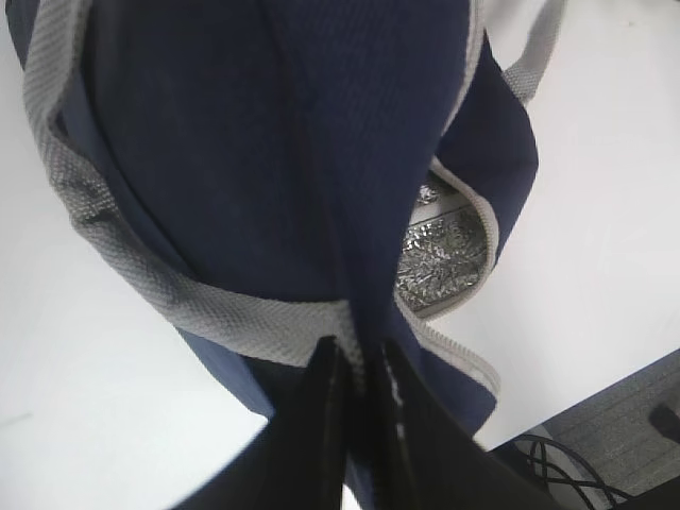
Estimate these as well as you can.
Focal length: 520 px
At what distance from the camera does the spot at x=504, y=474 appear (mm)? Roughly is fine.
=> 69
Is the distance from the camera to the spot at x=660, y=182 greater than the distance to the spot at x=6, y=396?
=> yep
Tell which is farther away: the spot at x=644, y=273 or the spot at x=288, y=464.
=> spot at x=644, y=273
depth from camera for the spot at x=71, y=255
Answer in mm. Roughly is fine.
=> 281
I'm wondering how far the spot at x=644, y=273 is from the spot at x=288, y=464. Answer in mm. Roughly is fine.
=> 383
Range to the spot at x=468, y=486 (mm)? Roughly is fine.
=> 65
